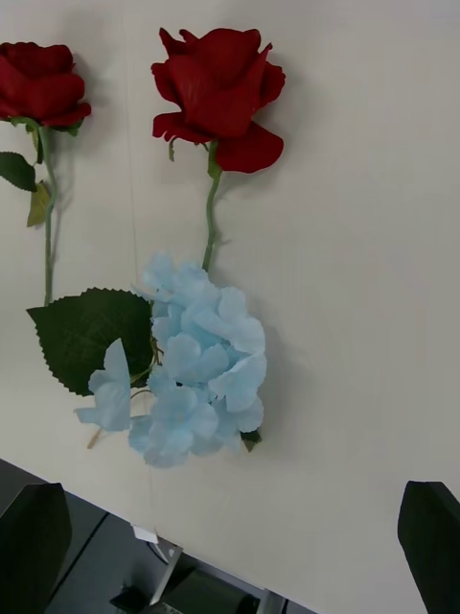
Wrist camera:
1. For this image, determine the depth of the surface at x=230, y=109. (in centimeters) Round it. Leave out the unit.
24
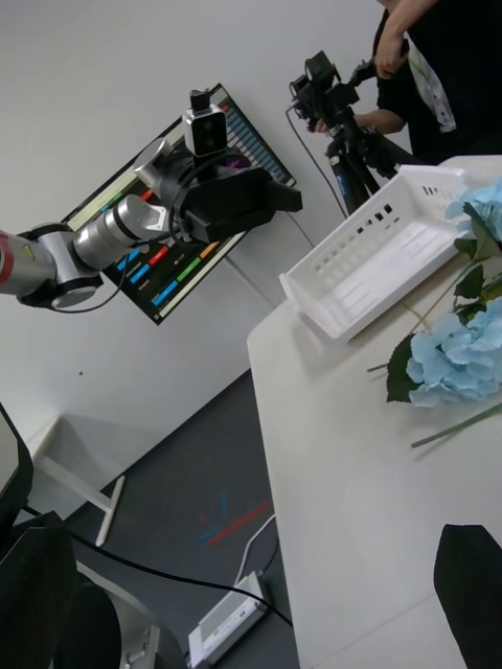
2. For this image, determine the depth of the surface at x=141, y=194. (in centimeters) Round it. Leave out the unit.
195
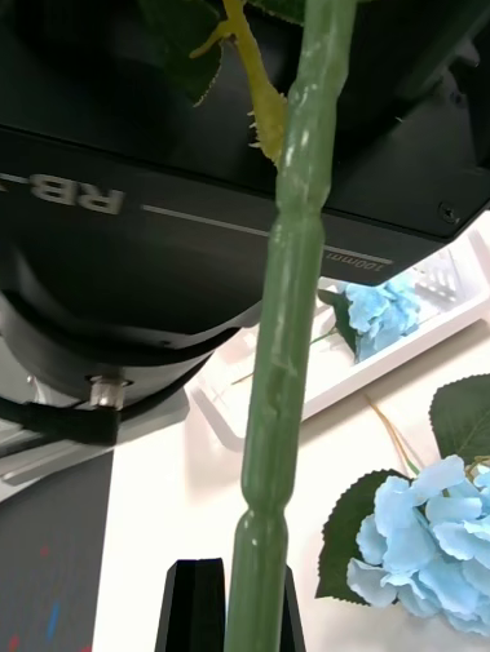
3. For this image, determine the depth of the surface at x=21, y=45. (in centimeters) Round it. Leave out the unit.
7
